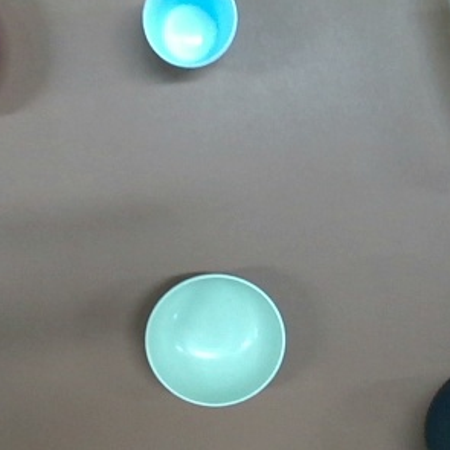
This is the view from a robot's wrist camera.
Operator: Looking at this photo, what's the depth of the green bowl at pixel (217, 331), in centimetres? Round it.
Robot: Estimated at 62 centimetres.
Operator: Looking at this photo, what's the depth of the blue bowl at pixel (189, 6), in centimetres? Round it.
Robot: Estimated at 54 centimetres.
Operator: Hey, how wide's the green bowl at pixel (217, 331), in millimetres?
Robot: Close to 137 millimetres.
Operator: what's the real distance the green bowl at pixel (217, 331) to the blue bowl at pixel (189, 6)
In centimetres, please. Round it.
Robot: I'd say 32 centimetres.
